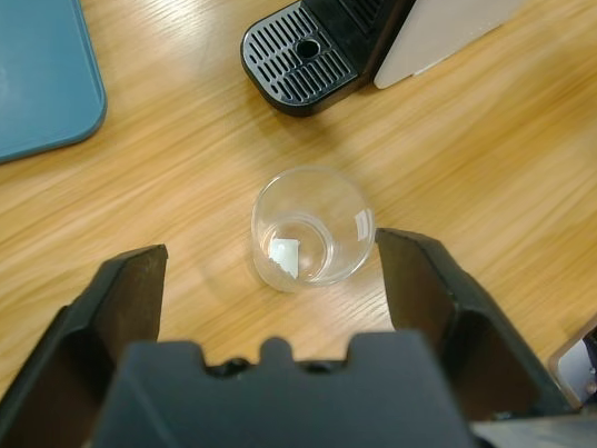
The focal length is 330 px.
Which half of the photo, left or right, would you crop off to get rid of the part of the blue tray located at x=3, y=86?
left
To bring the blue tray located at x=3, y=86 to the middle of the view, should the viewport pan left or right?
left
